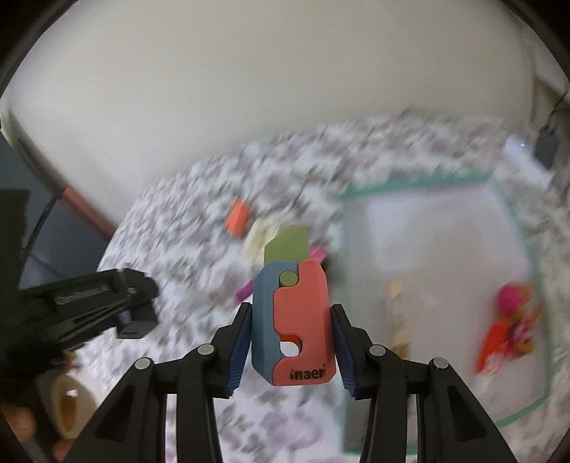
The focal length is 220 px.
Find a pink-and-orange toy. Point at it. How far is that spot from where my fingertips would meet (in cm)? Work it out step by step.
Where the fingertips would meet: pixel (290, 311), depth: about 12.9 cm
Pink-and-orange toy: pixel (291, 311), depth: about 10.2 cm
Forward = object depth - fingertip depth = 10.2 - 12.9 = -2.7 cm
Right of the fingertips: about 0.0 cm
Down from the fingertips: about -0.8 cm
Total distance = sqrt(forward^2 + right^2 + down^2) = sqrt((-2.7)^2 + 0.0^2 + (-0.8)^2) = 2.8 cm
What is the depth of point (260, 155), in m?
0.471
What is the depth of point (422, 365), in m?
0.066
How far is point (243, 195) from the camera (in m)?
0.409
